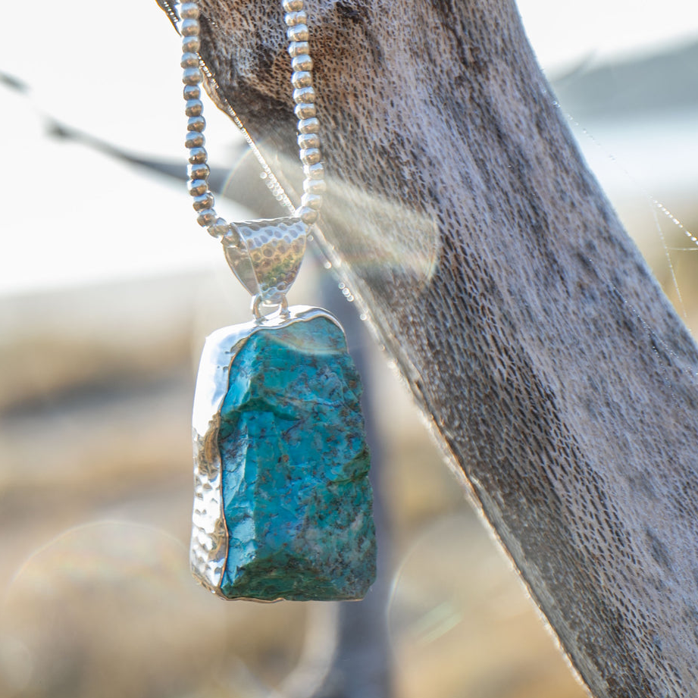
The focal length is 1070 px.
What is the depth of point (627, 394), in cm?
13.0
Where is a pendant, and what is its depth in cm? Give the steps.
Position in the image: (280, 442)
Opposite edges: (269, 222), (288, 597)
Span in pixels = √((288 − 269)² + (597 − 222)²) = 375 px
Real span ≈ 5.1 cm
Depth = focal length × real span / span in pixels = 1070 × 5.1 / 375 = 14.6 cm
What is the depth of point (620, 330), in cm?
13.1
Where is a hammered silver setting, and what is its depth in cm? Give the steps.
Position in the image: (209, 440)
Opposite edges: (195, 575), (246, 323)
Span in pixels = √((246 − 195)² + (575 − 323)²) = 257 px
Real span ≈ 3.6 cm
Depth = focal length × real span / span in pixels = 1070 × 3.6 / 257 = 15.0 cm
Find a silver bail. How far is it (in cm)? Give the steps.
Position in the image: (265, 256)
Opposite edges: (265, 220), (267, 304)
Span in pixels = √((267 − 265)² + (304 − 220)²) = 84 px
Real span ≈ 1.1 cm
Depth = focal length × real span / span in pixels = 1070 × 1.1 / 84 = 14.0 cm
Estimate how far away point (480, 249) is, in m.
0.13
